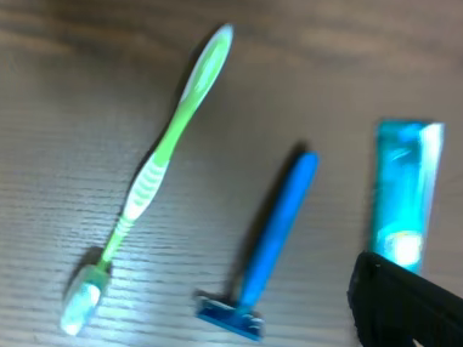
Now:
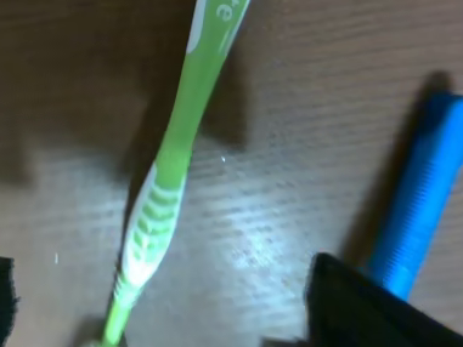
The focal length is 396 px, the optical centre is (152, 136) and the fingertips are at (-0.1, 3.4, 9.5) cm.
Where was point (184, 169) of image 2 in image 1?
[168, 157]
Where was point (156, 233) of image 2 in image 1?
[148, 189]
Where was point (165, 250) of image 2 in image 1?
[151, 200]
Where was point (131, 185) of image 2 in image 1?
[138, 166]
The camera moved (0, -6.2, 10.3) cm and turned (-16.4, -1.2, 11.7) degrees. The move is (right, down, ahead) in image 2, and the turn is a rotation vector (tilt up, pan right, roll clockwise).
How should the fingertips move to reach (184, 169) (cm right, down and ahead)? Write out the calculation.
Same point in image 1: (168, 157)
Lens distortion: small
With the camera's turn undone = (168, 157) rotated by (16.4, 1.2, -11.7) degrees = (169, 38)
Parallax in y = 38 - 169 = -131 px
Pixels from centre = 38 - 136 = -98 px
Depth = (focal length * move down - pixels from centre * move ahead) / parallax = (396 * (-6.2) - (-98) * 10.3) / (-131) = (-2455.2 - (-1009.4)) / (-131) = -1445.8 / (-131) = 11.0 cm
Right of the camera = (x - centre x) * depth / focal length = (184 - 152) * 11.0 / 396 = 0.9 cm
Down from the camera = (y - centre y) * depth / focal length = (169 - 136) * 11.0 / 396 = 0.9 cm
Offset = (right, down, depth) - fingertips = (0.9, 0.9, 11.0) - (-0.1, 3.4, 9.5) = (1.0, -2.5, 1.5) cm
Between the fingers? no
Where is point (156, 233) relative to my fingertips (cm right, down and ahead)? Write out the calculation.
Same point in image 1: (148, 189)
Lens distortion: small
With the camera's turn undone = (148, 189) rotated by (16.4, 1.2, -11.7) degrees = (156, 75)
Parallax in y = 75 - 233 = -158 px
Pixels from centre = 75 - 136 = -61 px
Depth = (focal length * move down - pixels from centre * move ahead) / parallax = (396 * (-6.2) - (-61) * 10.3) / (-158) = (-2455.2 - (-628.3)) / (-158) = -1826.9 / (-158) = 11.6 cm
Right of the camera = (x - centre x) * depth / focal length = (156 - 152) * 11.6 / 396 = 0.1 cm
Down from the camera = (y - centre y) * depth / focal length = (233 - 136) * 11.6 / 396 = 2.8 cm
Offset = (right, down, depth) - fingertips = (0.1, 2.8, 11.6) - (-0.1, 3.4, 9.5) = (0.2, -0.6, 2.1) cm
Between the fingers? no
